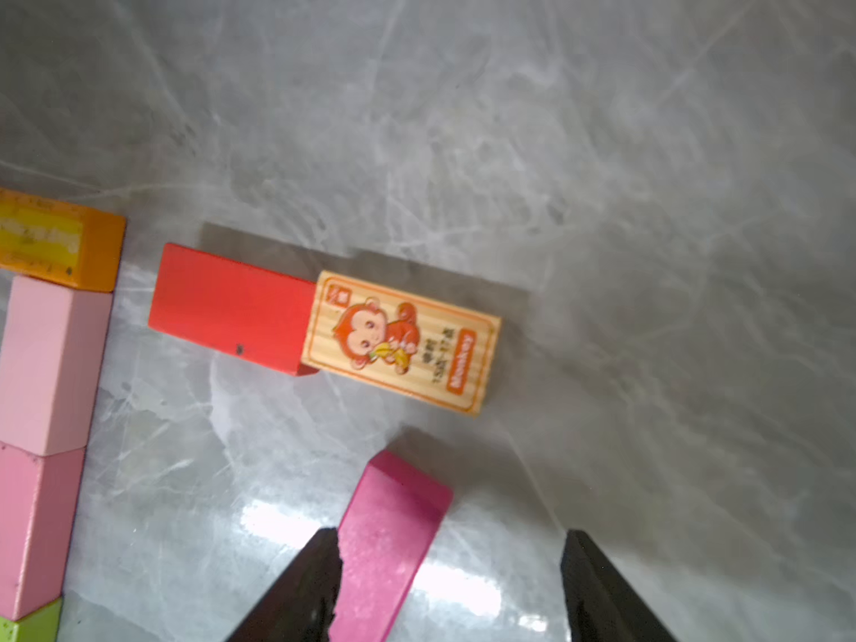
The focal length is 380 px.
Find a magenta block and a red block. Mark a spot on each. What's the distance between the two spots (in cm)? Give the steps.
Magenta block: pixel (30, 485), depth ≈ 14.2 cm
Red block: pixel (236, 307), depth ≈ 12.7 cm
Offset across the image ≈ 10.5 cm
Depth offset = 14.2 − 12.7 = 1.5 cm
Straight-line distance = √(offset across the image² + depth offset²) = √(10.5² + 1.5²) = 10.6 cm
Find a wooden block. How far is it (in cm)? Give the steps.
Position in the image: (415, 345)
Edges: (310, 319), (490, 367)
Span in the image = √((490 − 310)² + (367 − 319)²) = 186 px
Real span ≈ 5.9 cm
Depth = focal length × real span / span in the image = 380 × 5.9 / 186 = 12.1 cm
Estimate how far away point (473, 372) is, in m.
0.113
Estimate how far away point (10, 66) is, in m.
0.164
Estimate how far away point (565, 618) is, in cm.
12.1
